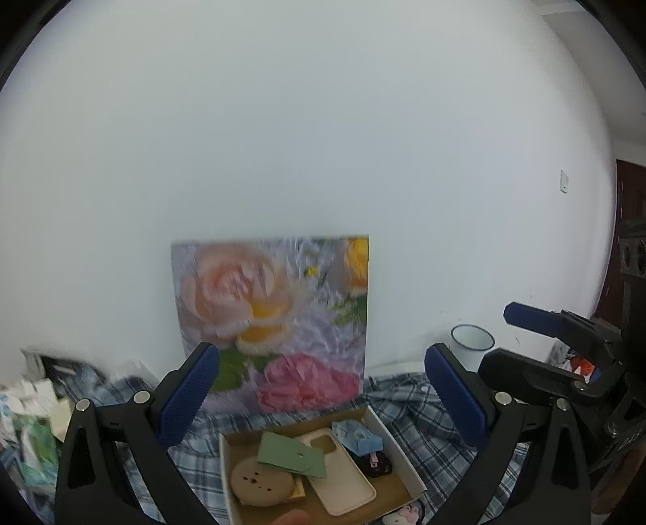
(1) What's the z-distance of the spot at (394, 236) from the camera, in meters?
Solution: Somewhere near 0.427 m.
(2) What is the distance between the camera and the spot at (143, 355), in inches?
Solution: I'd estimate 13.7 in.
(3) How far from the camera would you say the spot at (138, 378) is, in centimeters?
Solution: It's roughly 31.4 cm from the lens.
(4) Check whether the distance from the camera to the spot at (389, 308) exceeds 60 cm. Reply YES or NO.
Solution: NO
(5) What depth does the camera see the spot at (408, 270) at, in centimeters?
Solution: Around 46.0 cm.
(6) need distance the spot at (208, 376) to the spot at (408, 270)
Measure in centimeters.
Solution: Estimated: 42.6 cm.
